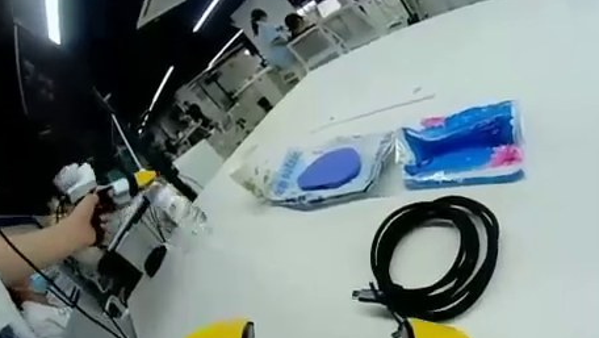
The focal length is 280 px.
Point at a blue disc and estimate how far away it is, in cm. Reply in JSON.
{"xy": [335, 167], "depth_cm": 38.6}
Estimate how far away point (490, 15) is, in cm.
48.7
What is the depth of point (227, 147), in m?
4.794
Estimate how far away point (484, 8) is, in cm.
54.8
